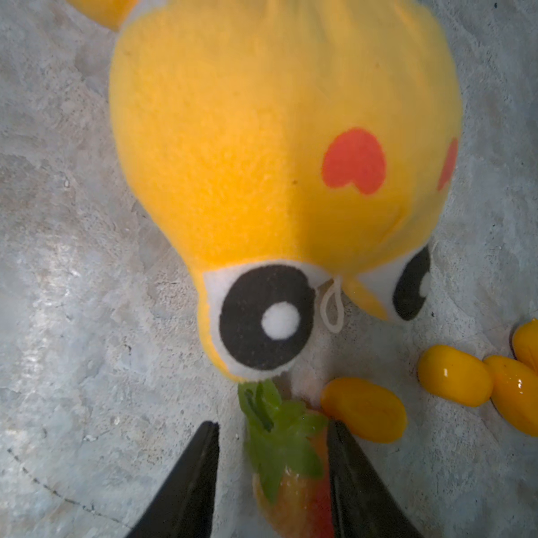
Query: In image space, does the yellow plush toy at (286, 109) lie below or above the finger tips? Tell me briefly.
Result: The yellow plush toy at (286, 109) appears above the finger tips in the shot.
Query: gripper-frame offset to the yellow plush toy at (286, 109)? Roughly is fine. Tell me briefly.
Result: About 0.00 meters to the right, 0.09 meters up and 0.01 meters forward.
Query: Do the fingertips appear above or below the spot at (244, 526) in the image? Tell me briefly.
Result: The fingertips appear above the spot at (244, 526) in the image.
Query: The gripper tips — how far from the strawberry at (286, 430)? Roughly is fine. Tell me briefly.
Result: roughly 0.02 meters
